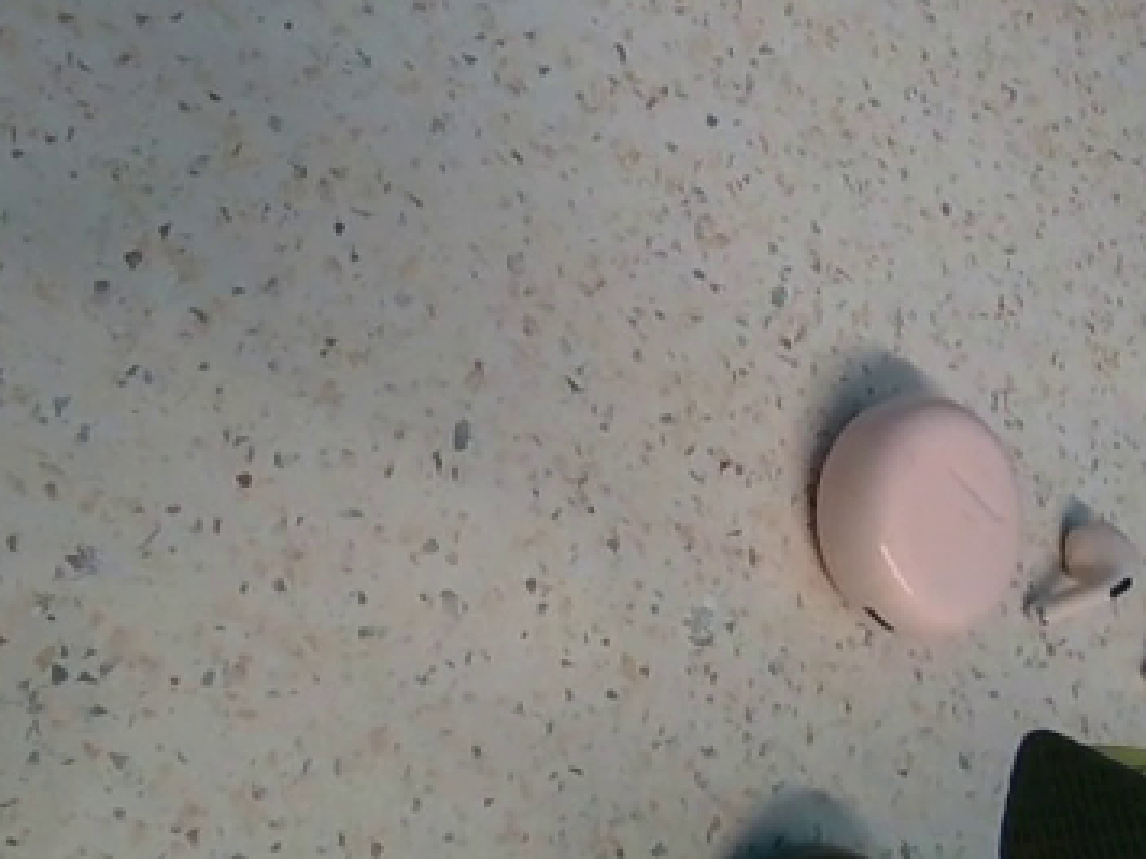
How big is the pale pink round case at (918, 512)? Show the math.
Actual span ≈ 4.8 cm
Edges: (918, 395), (918, 634)
Span in pixels = 634 − 395 = 239 px
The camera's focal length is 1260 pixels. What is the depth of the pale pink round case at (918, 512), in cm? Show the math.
Depth = focal length × actual span ÷ span in pixels = 1260 × 4.8 ÷ 239 = 25.3 cm
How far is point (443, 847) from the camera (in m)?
0.206
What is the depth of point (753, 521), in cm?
25.0
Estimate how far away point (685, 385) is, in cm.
24.6
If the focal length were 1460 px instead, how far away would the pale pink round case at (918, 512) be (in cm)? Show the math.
Depth = focal length × actual span ÷ span in pixels = 1460 × 4.8 ÷ 239 = 29.3 cm
